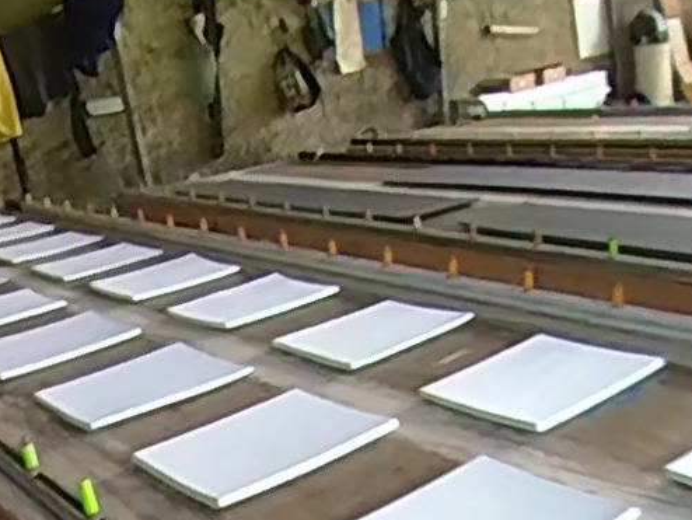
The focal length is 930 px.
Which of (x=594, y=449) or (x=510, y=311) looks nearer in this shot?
(x=594, y=449)

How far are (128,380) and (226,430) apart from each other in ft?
0.991

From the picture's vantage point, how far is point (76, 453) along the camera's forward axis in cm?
126.7

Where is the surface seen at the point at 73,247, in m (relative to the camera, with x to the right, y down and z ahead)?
(-0.740, -0.032, 2.547)

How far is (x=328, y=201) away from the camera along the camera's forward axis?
9.149ft

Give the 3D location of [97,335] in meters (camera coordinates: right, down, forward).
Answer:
(-0.461, 0.141, 1.725)

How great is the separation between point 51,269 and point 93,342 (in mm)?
745

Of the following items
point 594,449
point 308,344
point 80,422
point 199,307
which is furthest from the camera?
point 199,307

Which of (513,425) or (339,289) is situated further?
(339,289)

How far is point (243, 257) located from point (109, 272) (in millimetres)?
396

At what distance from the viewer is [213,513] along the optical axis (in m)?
1.037

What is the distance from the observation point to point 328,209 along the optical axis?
106.88 inches

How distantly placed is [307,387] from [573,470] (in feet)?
1.519

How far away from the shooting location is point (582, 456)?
105.5cm

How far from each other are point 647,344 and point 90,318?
1039mm

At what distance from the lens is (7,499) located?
114.6 centimetres

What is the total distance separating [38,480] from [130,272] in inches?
48.12

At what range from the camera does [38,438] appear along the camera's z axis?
131.7cm

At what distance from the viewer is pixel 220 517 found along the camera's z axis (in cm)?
102.4

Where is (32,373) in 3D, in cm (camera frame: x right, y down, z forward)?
(-53.6, 19.5, 159.0)

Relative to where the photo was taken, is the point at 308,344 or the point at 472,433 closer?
the point at 472,433

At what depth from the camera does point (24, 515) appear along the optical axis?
3.572 feet

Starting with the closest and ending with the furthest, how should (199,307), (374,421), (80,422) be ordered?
(374,421)
(80,422)
(199,307)
